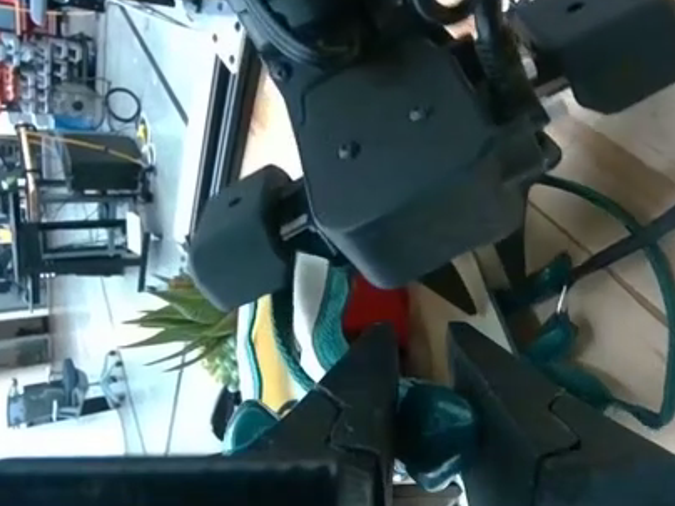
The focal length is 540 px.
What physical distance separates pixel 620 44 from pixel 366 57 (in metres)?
0.078

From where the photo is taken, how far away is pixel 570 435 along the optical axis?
6.1 cm

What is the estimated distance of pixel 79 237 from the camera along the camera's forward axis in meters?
4.193

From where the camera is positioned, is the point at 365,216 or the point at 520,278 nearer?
the point at 365,216

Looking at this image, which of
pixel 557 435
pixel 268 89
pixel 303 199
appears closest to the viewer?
pixel 557 435

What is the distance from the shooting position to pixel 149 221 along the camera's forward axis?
13.924ft

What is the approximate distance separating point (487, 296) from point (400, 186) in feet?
0.417

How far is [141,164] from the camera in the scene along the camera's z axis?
4.186 metres

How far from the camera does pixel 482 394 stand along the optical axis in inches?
3.07

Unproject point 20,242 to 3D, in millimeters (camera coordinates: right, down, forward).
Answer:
(-2090, -67, 3702)

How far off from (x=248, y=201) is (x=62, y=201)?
14.136 ft

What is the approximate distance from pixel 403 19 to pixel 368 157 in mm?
49

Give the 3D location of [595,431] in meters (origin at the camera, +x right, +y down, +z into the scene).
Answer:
(0.030, 0.021, 0.062)

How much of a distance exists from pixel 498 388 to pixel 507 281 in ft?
0.602

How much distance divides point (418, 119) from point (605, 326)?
0.144 meters

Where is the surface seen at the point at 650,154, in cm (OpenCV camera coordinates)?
(12.1, -3.8, 20.1)

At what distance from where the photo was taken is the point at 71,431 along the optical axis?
503.8 centimetres

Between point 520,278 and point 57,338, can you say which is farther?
point 57,338

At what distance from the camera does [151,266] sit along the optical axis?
4237 millimetres

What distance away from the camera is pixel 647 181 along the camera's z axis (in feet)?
0.666

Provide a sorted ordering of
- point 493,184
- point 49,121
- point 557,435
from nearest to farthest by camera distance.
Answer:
point 557,435 → point 493,184 → point 49,121

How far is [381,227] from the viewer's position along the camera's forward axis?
132mm
